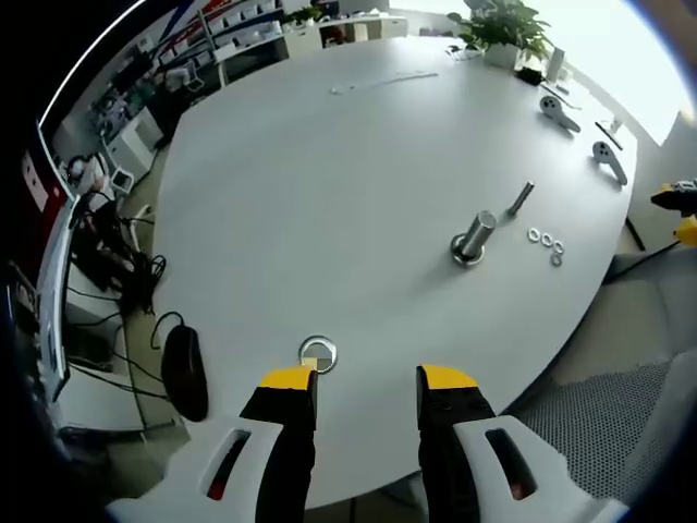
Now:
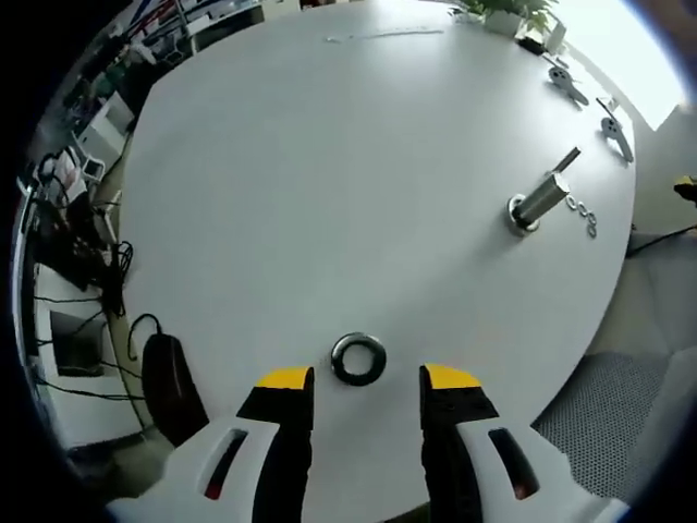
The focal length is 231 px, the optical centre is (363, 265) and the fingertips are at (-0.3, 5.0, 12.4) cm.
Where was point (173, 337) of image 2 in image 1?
[193, 329]
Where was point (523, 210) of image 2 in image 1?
[464, 247]
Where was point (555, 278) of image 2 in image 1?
[505, 305]
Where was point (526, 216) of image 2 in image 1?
[467, 251]
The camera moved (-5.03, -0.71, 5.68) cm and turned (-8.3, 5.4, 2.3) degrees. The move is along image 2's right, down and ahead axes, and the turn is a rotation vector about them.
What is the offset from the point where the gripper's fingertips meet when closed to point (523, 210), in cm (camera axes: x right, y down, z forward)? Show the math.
Match in image 1: (464, 247)
Lens distortion: too large to triangulate
Depth by eye ≈ 14.2 cm
Right of the camera ≈ 12.2 cm
Down from the camera ≈ -4.2 cm
Offset = (right, down, depth) − fingertips = (12.2, -4.2, 14.2) − (-0.3, 5.0, 12.4) = (12.5, -9.2, 1.8) cm
Would the fingertips close on that exact spot? no
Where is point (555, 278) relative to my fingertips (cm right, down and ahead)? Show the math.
Match in image 1: (505, 305)
Lens distortion: too large to triangulate
Depth by eye ≈ 15.4 cm
Right of the camera ≈ 17.3 cm
Down from the camera ≈ 1.1 cm
Offset = (right, down, depth) − fingertips = (17.3, 1.1, 15.4) − (-0.3, 5.0, 12.4) = (17.6, -3.9, 3.0) cm
Would the fingertips close on that exact spot? no
